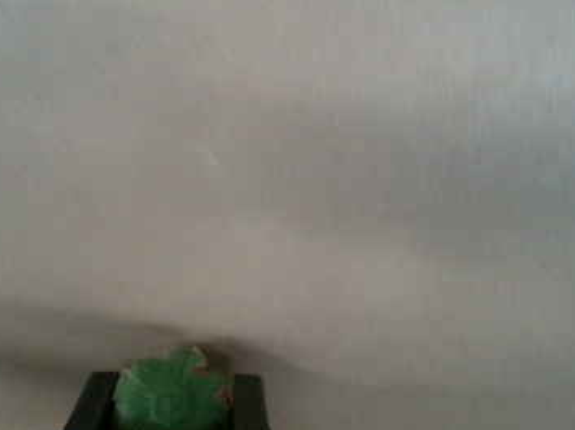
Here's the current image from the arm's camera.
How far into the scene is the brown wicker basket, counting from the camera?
There isn't a brown wicker basket in this view.
